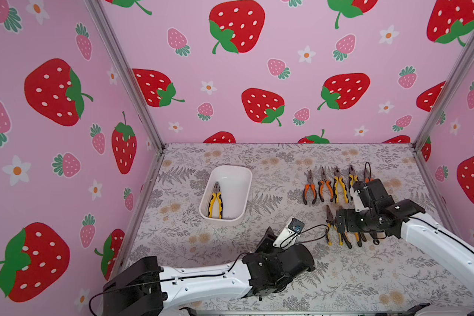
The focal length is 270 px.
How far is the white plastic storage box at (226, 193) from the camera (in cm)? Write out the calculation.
Opposite edges: (222, 222), (230, 164)
Real span ~ 22.5 cm
Span in pixels = sqrt((230 - 222)**2 + (222 - 164)**2) = 59 px
Distance = focal length * real span / span in pixels = 270 * 22.5 / 59 = 103.0 cm
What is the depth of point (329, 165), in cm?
116.1
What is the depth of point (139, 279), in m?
0.441
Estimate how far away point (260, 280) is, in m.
0.562
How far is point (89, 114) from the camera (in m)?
0.784
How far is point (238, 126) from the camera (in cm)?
120.0
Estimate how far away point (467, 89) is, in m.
0.958
